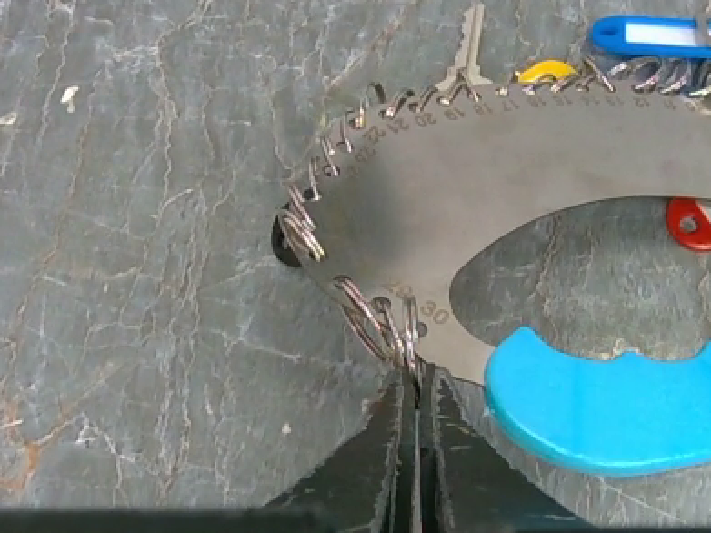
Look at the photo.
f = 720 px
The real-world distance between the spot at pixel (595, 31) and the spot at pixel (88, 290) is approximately 19.5 cm.
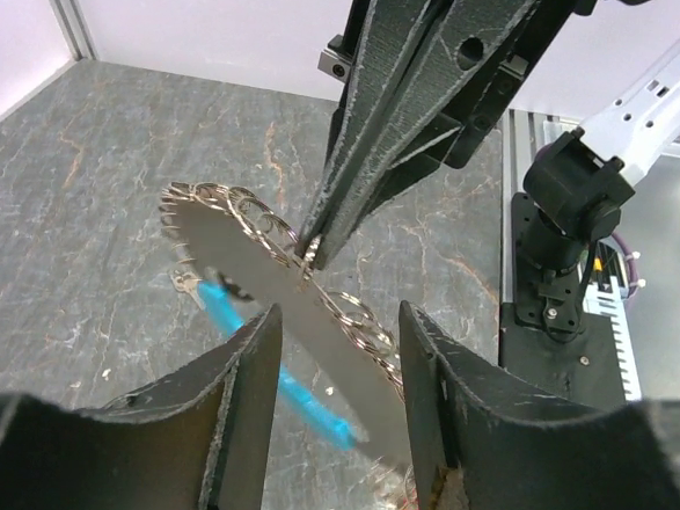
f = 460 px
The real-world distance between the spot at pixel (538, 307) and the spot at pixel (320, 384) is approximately 23.7 cm.
